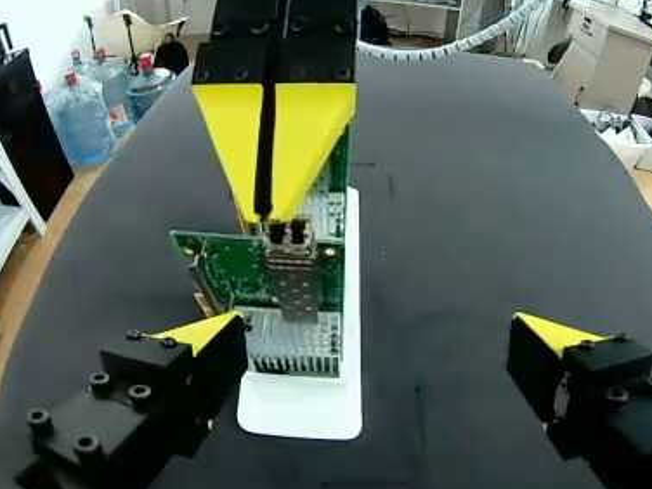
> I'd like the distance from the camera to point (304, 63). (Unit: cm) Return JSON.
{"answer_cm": 9.4}
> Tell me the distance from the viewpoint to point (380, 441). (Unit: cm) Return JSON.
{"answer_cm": 21.0}
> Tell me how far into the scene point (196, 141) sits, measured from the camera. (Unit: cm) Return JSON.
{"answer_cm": 42.0}
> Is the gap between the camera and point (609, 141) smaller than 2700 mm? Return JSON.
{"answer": true}
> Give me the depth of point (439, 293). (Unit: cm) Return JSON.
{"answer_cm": 28.0}
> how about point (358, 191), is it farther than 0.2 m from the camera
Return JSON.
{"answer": true}
